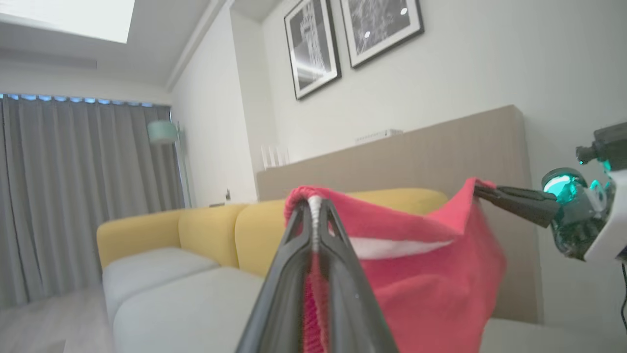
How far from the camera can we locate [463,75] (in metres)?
1.000

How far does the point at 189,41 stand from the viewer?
91.66 inches

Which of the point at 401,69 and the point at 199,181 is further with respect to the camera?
the point at 199,181

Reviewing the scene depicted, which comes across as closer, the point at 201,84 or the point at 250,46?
the point at 250,46

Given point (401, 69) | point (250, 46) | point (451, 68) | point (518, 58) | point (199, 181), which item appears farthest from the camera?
point (199, 181)

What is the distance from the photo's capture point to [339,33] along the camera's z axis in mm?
1451

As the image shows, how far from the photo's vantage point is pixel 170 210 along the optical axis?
120.43 inches

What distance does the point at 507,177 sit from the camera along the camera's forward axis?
710 mm

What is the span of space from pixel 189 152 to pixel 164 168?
1.868 ft

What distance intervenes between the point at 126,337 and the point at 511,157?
1.347 meters

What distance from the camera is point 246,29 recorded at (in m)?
1.867

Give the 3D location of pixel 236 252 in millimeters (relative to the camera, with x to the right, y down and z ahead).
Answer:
(-462, 397, 1438)

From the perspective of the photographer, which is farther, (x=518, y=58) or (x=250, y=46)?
(x=250, y=46)

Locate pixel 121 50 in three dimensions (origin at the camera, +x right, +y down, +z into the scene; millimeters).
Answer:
(-1951, -1389, 2330)

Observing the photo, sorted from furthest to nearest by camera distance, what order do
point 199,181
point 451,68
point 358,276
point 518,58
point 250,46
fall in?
point 199,181 > point 250,46 > point 451,68 > point 518,58 > point 358,276

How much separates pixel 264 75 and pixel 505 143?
174.9 centimetres

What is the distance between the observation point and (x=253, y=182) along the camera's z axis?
178.1 centimetres

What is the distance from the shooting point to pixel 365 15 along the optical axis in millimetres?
1283

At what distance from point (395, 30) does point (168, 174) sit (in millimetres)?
3059

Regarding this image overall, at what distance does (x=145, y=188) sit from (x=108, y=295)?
1.966m

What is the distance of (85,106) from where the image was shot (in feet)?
8.483

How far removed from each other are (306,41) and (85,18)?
6.185ft

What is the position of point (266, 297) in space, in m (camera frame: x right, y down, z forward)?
(-0.012, 0.028, 0.061)
